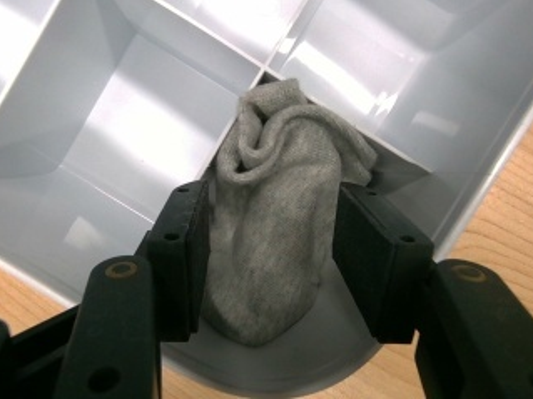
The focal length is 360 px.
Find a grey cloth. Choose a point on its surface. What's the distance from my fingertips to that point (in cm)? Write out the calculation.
Where the fingertips would meet: pixel (272, 219), depth ≈ 11.2 cm
Grey cloth: pixel (294, 151), depth ≈ 9.6 cm
Ahead = object depth − fingertip depth = 9.6 − 11.2 = -1.6 cm
Right of the fingertips ≈ 0.5 cm
Down from the fingertips ≈ -1.9 cm
Total distance = √(ahead² + right² + down²) = √((-1.6)² + 0.5² + (-1.9)²) = 2.5 cm
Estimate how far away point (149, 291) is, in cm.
6.0
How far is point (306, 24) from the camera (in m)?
0.157
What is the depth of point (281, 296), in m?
0.105
